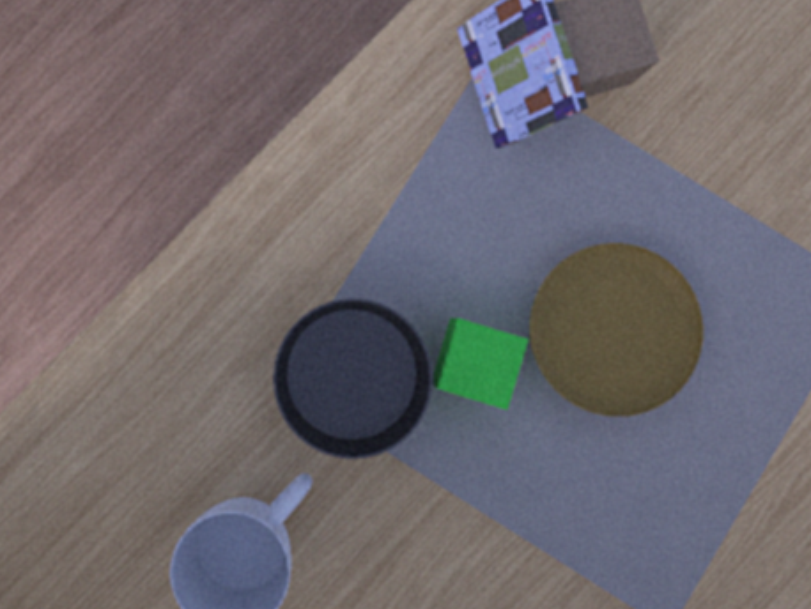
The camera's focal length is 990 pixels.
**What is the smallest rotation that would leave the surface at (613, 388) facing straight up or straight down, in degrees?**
0 deg

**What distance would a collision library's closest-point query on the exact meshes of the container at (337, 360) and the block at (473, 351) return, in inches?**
0.2 in

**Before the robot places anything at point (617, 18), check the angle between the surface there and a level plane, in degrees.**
0 deg

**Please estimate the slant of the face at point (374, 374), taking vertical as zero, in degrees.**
90 deg

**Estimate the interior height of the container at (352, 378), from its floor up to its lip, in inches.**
2.3 in

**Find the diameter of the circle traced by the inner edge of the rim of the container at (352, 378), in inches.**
4.3 in

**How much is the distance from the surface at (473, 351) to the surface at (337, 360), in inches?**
4.3 in

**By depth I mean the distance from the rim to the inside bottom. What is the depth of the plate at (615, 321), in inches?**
0.4 in

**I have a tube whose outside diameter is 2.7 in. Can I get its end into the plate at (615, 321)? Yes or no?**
yes

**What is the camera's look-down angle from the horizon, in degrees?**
86 deg

